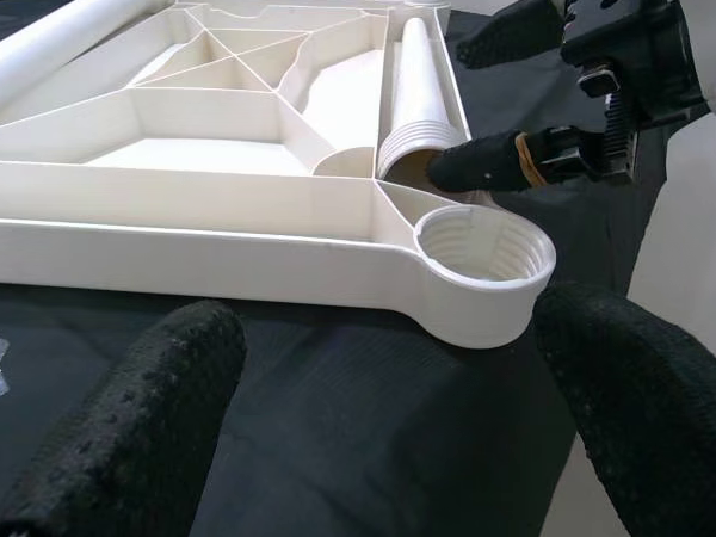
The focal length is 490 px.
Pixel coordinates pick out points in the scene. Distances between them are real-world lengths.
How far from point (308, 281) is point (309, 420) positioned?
61 mm

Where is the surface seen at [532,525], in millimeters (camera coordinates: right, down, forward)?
(60, 89, 164)

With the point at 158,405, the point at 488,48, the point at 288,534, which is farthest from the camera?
the point at 488,48

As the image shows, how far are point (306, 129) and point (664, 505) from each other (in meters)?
0.277

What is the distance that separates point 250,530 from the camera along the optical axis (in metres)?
0.150

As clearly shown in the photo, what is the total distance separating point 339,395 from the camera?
0.189 m

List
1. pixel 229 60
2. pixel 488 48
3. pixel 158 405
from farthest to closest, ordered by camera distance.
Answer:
pixel 229 60 > pixel 488 48 > pixel 158 405

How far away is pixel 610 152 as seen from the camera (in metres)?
0.181

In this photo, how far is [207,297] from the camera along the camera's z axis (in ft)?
0.731

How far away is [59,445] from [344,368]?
147 millimetres

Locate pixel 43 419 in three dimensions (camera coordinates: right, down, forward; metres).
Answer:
(-0.114, 0.055, 0.174)

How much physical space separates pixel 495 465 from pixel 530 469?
1.4 centimetres

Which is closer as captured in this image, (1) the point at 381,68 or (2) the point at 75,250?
(2) the point at 75,250

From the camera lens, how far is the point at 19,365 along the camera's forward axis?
0.623 feet

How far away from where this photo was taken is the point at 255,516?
0.154 meters

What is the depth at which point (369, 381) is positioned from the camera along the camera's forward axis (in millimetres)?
194

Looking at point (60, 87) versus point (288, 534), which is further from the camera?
point (60, 87)

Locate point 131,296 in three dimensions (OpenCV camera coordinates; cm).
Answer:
(-10.2, 1.3, 21.8)

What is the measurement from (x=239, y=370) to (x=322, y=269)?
0.114 metres

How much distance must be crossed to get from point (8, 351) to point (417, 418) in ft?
0.543

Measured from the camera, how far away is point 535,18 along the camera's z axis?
0.243 meters

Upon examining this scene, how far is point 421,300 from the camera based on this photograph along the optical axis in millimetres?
206

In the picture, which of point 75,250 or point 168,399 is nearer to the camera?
point 168,399
